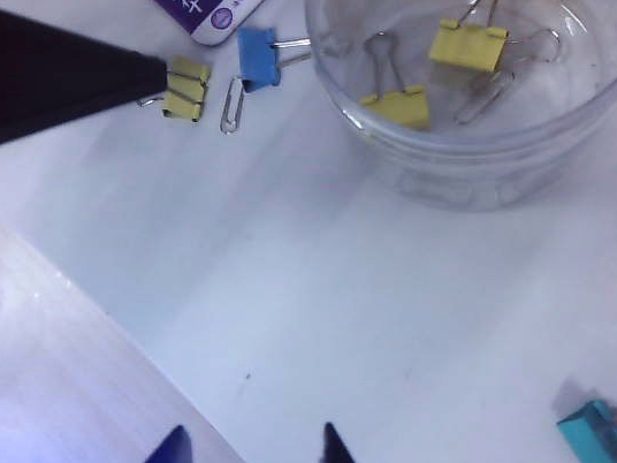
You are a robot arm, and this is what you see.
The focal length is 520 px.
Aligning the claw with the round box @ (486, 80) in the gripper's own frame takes 7.5cm to the right and 2.4cm up.
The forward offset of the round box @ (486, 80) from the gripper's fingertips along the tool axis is 14.4cm.
